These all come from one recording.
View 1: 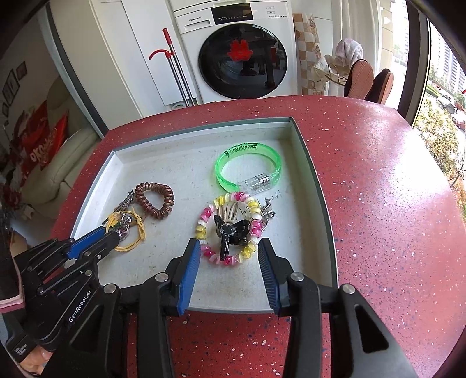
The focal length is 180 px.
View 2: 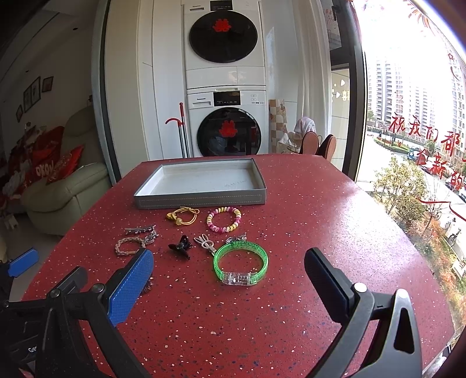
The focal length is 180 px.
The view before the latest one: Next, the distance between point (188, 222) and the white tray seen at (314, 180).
0.132 m
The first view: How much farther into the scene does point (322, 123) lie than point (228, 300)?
0.108 m
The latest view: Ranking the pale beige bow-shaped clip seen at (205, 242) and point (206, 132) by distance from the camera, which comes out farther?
point (206, 132)
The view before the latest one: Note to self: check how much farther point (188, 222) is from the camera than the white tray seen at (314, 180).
0.036 m
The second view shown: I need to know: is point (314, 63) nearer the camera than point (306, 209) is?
no
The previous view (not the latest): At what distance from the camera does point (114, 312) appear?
0.052 m
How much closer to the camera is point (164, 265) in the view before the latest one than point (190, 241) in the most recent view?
0.130 m
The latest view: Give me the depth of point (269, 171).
0.537 m
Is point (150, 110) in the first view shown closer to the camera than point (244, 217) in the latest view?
no
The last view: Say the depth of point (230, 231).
0.308 m
